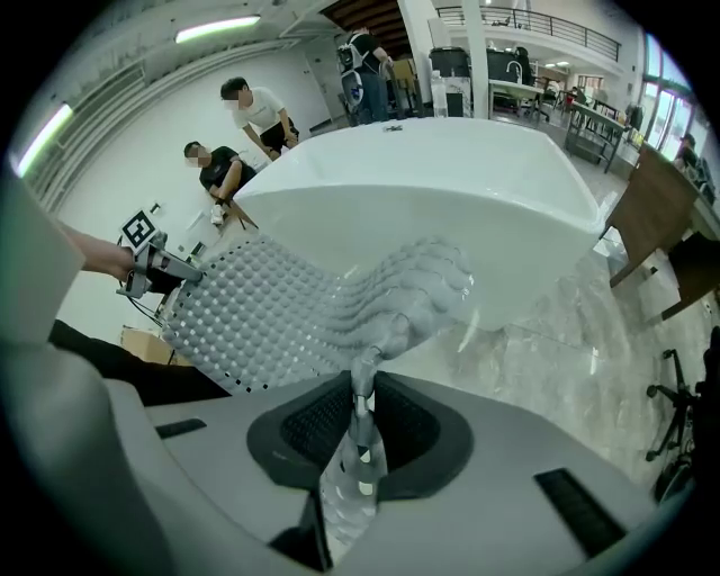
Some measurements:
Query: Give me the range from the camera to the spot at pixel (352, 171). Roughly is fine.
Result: 989 mm.
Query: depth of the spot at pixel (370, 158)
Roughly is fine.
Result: 861 mm.
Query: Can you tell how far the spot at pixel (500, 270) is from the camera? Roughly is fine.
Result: 349 mm.
